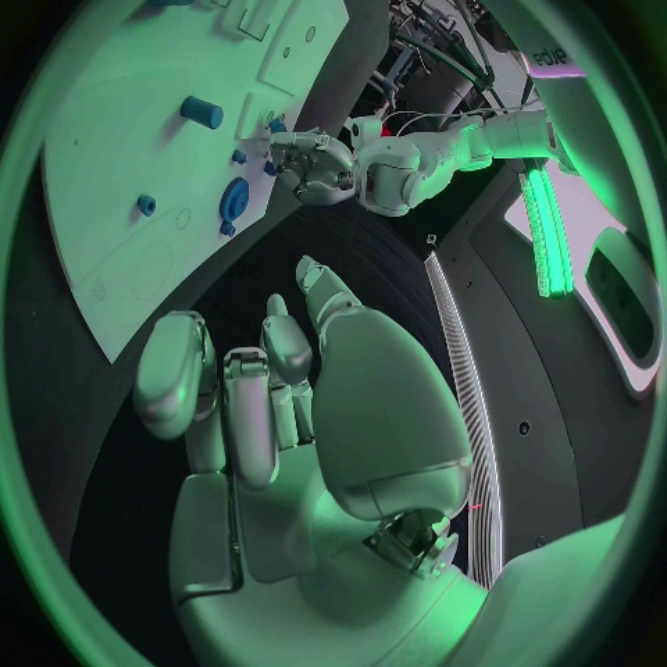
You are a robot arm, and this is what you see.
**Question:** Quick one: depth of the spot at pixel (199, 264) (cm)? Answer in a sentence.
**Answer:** The depth of the spot at pixel (199, 264) is 25 centimeters.

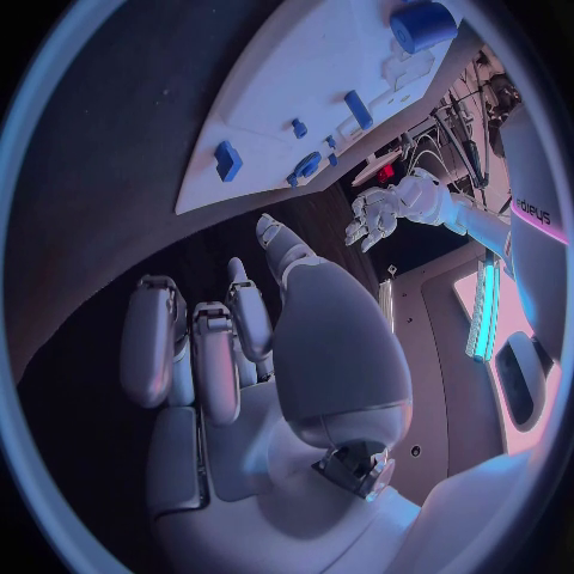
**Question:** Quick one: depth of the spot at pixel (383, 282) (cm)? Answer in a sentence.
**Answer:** The depth of the spot at pixel (383, 282) is 266 centimeters.

